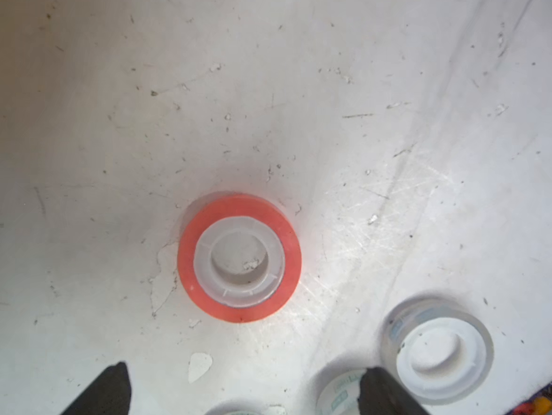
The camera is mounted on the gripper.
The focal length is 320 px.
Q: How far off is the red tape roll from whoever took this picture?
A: 13.8 centimetres
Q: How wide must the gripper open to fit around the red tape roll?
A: 5.4 centimetres
